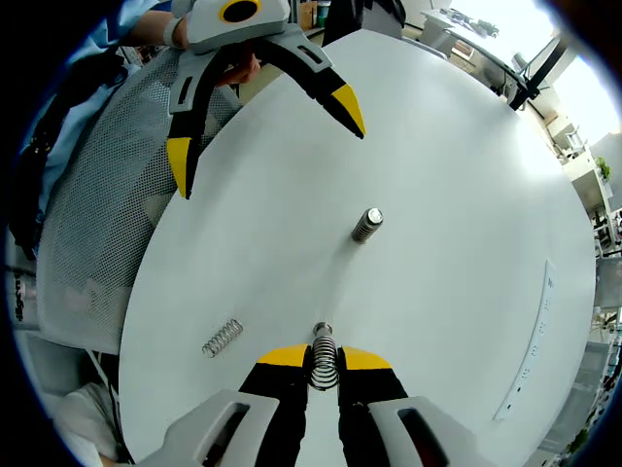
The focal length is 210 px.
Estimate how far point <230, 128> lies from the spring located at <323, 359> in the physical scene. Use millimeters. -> about 282 millimeters
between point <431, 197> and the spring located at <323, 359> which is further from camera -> point <431, 197>
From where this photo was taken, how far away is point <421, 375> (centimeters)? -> about 17.4 centimeters
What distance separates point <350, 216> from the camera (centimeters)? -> about 20.5 centimeters
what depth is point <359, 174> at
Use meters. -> about 0.214 meters
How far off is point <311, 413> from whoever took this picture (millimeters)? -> about 166 millimeters
